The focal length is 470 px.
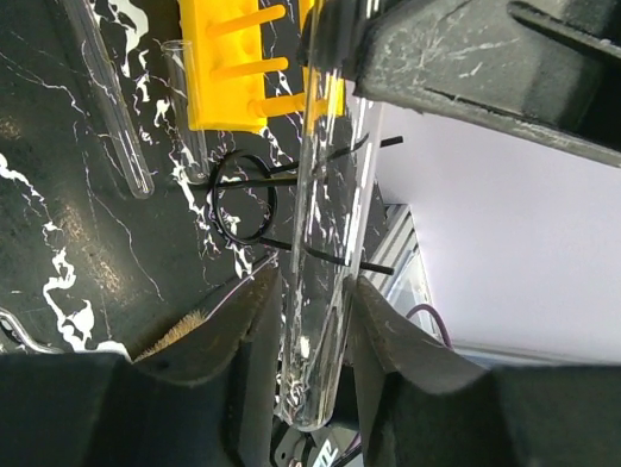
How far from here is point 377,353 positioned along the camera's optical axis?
8.4 centimetres

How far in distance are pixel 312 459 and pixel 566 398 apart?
19.64 inches

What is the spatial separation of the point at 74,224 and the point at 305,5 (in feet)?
0.694

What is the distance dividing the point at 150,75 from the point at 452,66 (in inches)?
10.91

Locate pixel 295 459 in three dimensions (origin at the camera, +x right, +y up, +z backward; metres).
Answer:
(-0.014, -0.219, -0.454)

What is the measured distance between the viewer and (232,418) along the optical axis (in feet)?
0.203

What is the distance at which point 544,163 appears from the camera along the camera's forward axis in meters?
0.574

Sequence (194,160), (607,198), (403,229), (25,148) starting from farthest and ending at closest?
(403,229) → (607,198) → (194,160) → (25,148)

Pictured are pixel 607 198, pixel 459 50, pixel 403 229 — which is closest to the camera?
pixel 459 50

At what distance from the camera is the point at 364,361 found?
0.332 feet

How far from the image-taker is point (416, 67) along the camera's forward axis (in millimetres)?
90

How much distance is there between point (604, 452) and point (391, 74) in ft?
0.240

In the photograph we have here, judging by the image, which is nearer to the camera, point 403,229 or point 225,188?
point 225,188

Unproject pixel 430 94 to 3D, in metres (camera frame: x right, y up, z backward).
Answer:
(0.025, 0.029, -0.094)

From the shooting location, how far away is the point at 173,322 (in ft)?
1.121

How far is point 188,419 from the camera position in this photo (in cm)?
4.9

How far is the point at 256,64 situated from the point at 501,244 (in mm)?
495

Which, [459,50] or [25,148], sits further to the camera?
[25,148]

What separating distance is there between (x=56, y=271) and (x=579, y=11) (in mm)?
278

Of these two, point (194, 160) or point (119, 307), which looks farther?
point (194, 160)

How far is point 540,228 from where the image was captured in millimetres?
631

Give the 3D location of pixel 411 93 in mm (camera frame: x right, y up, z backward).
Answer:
(20, 28, -92)

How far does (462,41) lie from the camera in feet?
0.302
